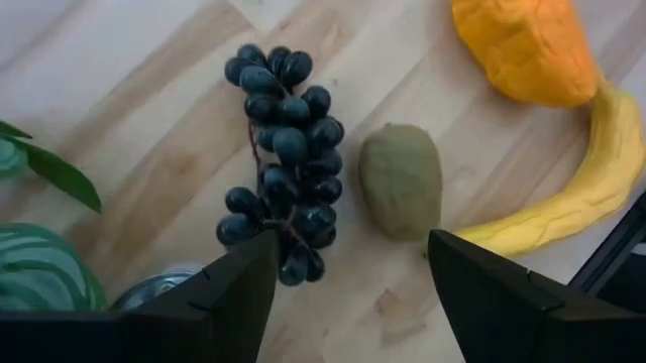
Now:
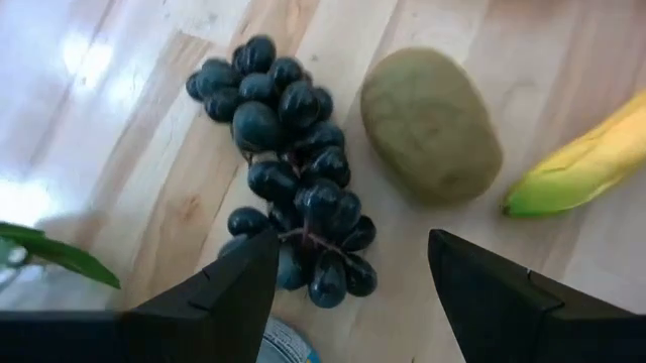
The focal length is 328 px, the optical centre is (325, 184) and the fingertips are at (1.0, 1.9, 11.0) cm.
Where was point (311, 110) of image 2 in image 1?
[330, 143]
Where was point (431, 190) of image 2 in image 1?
[388, 230]
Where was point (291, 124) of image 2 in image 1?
[313, 149]
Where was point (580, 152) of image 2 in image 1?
[484, 237]
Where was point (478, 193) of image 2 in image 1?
[414, 240]
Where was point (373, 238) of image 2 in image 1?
[332, 243]
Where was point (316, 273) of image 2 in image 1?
[288, 259]
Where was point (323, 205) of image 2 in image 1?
[319, 221]
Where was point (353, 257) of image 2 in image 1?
[314, 253]
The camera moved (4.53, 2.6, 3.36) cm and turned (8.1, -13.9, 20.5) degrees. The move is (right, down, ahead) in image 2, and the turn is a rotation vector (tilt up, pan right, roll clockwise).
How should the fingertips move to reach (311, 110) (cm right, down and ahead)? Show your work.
Same point in image 1: (330, 143)
Lens distortion: small
Corrected for the turn = (330, 143) rotated by (-8.1, 13.9, -20.5) degrees = (403, 175)
Shift in x = 403 - 311 = 92 px
Pixels from centre = 403 - 325 = 78 px
Depth = (focal length * move right - pixels from centre * move ahead) / shift = (328 * 4.53 - 78 * 3.36) / 92 = (1485.84 - 262.08) / 92 = 1223.76 / 92 = 13.3 cm
Right of the camera = (x - centre x) * depth / focal length = (311 - 325) * 13.3 / 328 = -0.6 cm
Down from the camera = (y - centre y) * depth / focal length = (110 - 184) * 13.3 / 328 = -3.0 cm
From the fingertips = (right, down, depth) - fingertips = (-0.6, -3.0, 13.3) - (1.0, 1.9, 11.0) = (-1.6, -4.9, 2.3) cm
Would the fingertips close on that exact spot? no
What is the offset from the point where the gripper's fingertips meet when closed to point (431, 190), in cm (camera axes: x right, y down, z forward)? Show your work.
Same point in image 1: (388, 230)
Lens distortion: small
Corrected for the turn = (388, 230) rotated by (-8.1, 13.9, -20.5) degrees = (501, 240)
Shift in x = 501 - 431 = 70 px
Pixels from centre = 501 - 325 = 176 px
Depth = (focal length * move right - pixels from centre * move ahead) / shift = (328 * 4.53 - 176 * 3.36) / 70 = (1485.84 - 591.36) / 70 = 894.48 / 70 = 12.8 cm
Right of the camera = (x - centre x) * depth / focal length = (431 - 325) * 12.8 / 328 = 4.1 cm
Down from the camera = (y - centre y) * depth / focal length = (190 - 184) * 12.8 / 328 = 0.2 cm
From the fingertips = (right, down, depth) - fingertips = (4.1, 0.2, 12.8) - (1.0, 1.9, 11.0) = (3.1, -1.7, 1.8) cm
Would the fingertips close on that exact spot? no
